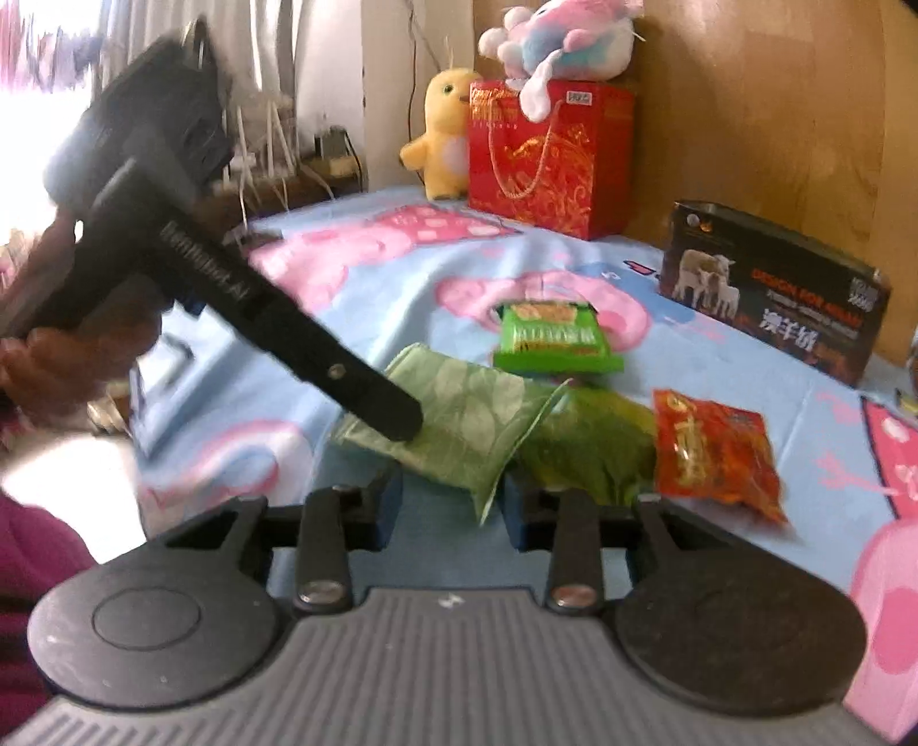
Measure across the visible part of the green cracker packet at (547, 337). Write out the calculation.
Physical size ≈ 6.0 cm
Edge pixels: (501, 337), (605, 337)
Size in pixels = 605 - 501 = 104 px
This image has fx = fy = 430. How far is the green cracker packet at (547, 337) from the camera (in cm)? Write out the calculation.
Depth = focal length * physical size / size in pixels = 430 * 6.0 / 104 = 24.8 cm
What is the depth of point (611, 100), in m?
0.392
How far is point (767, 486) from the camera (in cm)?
13.8
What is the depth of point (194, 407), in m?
0.216
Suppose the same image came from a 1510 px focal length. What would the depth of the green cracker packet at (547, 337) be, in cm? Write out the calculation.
Depth = focal length * physical size / size in pixels = 1510 * 6.0 / 104 = 87.1 cm
